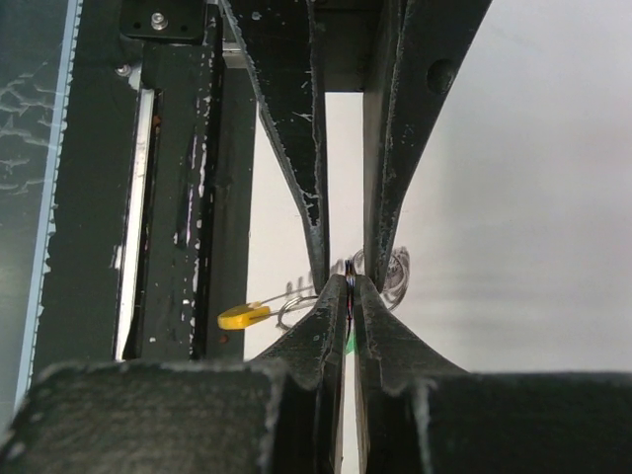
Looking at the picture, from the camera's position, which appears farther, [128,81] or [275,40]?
[128,81]

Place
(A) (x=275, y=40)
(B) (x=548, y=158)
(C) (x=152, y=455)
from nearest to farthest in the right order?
1. (C) (x=152, y=455)
2. (A) (x=275, y=40)
3. (B) (x=548, y=158)

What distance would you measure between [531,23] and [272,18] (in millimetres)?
412

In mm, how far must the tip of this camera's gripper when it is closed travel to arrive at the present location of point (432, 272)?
231

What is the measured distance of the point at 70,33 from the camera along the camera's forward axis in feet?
1.278

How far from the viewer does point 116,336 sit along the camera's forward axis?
348mm

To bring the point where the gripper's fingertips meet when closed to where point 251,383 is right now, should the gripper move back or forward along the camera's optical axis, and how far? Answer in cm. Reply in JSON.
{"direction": "back", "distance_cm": 11.5}

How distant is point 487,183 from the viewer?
37.5cm

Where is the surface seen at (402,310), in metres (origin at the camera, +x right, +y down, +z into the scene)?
(0.074, 0.063, 0.356)

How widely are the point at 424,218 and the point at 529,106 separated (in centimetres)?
15.5

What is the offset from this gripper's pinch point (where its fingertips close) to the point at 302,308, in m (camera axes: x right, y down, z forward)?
(-0.023, 0.042, 0.208)

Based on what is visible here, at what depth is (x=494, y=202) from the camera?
0.372 meters

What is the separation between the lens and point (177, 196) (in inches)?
14.56

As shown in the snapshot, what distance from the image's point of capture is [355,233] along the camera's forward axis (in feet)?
1.204

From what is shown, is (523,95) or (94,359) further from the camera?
(523,95)

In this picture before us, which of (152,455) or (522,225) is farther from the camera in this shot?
(522,225)

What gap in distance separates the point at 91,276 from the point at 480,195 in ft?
1.101

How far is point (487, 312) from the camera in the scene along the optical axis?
1.168 ft

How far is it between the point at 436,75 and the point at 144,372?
0.099 m

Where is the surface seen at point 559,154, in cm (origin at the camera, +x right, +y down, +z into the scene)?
(23.0, -7.8, 37.9)

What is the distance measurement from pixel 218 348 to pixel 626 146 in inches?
16.49

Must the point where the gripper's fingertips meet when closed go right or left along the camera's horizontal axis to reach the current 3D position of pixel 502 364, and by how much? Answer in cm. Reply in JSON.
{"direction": "right", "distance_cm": 14.7}

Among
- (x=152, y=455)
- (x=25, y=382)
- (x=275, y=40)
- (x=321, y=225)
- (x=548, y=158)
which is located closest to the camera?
(x=152, y=455)

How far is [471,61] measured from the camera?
1.293 ft

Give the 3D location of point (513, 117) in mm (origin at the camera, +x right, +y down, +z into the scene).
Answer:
(186, -114, 385)

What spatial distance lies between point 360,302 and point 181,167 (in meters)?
0.299

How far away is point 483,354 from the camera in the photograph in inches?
13.79
